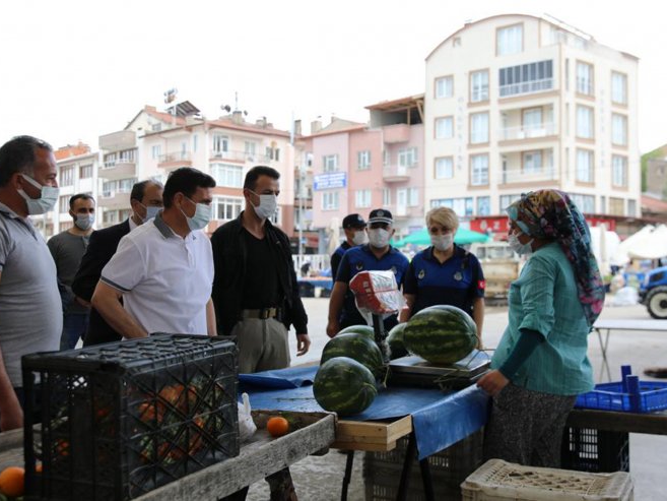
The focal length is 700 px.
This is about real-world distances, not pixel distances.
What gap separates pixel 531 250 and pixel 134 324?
6.27ft

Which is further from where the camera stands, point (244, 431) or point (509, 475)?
point (509, 475)

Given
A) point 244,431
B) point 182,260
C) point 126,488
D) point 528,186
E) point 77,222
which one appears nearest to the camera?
point 126,488

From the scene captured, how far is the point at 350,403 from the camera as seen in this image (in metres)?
2.68

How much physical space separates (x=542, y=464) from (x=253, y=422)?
167cm

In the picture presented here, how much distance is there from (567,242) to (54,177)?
238 cm

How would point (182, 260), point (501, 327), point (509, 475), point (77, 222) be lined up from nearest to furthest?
point (509, 475), point (182, 260), point (77, 222), point (501, 327)

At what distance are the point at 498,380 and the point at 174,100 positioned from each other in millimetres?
55548

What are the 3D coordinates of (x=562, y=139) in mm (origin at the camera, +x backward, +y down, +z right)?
(-39461, -6292, 13046)

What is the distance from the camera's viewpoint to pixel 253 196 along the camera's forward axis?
4524 millimetres

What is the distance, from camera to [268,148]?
178 feet

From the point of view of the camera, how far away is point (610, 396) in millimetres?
3514

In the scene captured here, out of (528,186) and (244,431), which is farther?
(528,186)

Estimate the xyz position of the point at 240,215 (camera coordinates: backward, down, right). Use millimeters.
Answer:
(-4651, -230, -621)

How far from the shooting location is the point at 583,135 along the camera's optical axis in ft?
134

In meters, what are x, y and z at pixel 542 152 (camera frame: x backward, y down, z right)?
(-40.57, -5.69, 12.22)

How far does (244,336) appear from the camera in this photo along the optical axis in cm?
440

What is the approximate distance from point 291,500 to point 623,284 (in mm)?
26890

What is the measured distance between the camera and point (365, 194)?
154 feet

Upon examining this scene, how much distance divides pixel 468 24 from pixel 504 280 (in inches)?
1040

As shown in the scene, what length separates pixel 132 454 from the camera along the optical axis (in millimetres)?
1758

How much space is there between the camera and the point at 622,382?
3.80 metres

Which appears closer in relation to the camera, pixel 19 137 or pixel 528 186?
pixel 19 137
